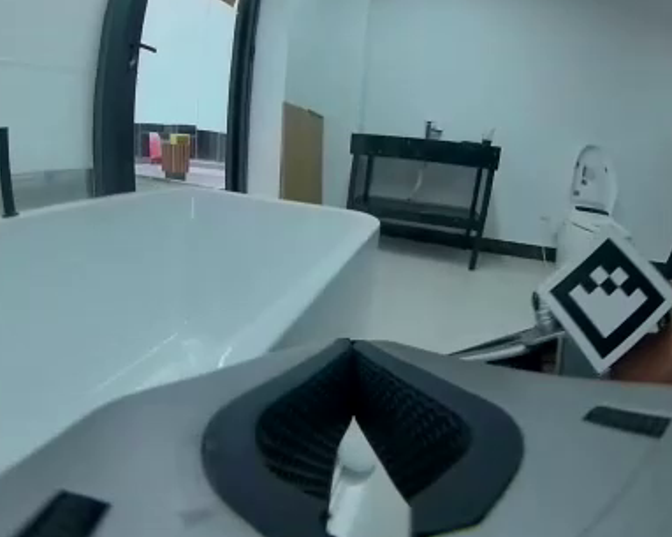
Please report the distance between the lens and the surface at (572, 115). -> approx. 140.4 cm
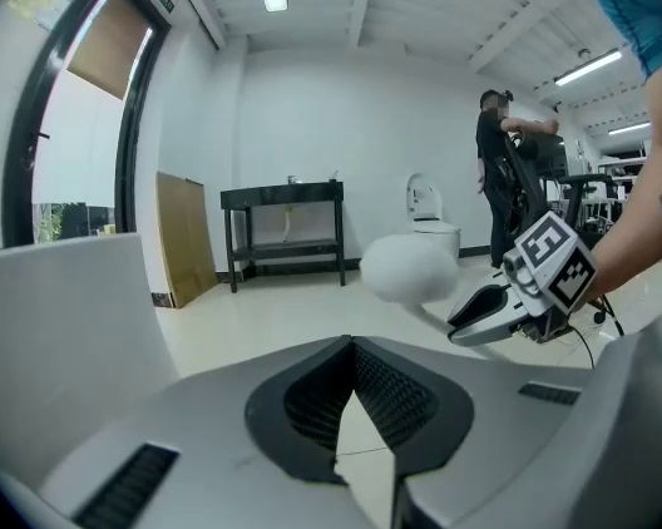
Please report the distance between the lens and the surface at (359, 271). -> approx. 200.0 cm
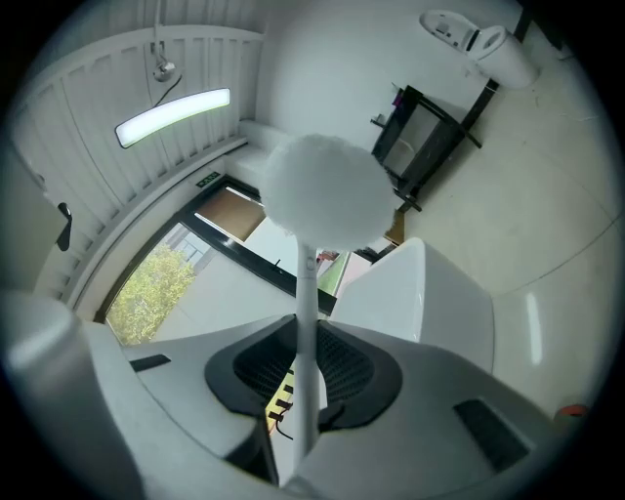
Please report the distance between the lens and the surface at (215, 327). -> approx. 113.7 cm
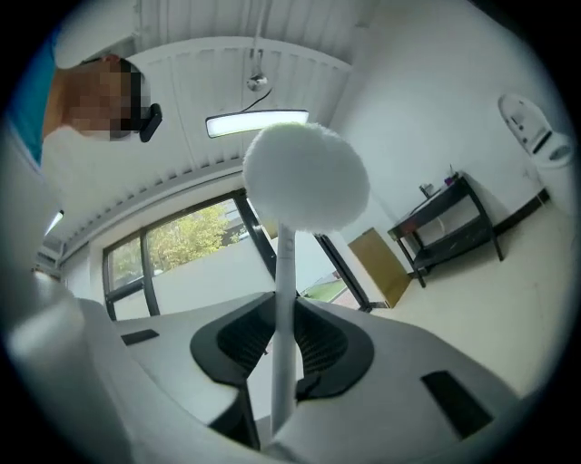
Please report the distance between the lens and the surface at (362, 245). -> approx. 171.2 cm
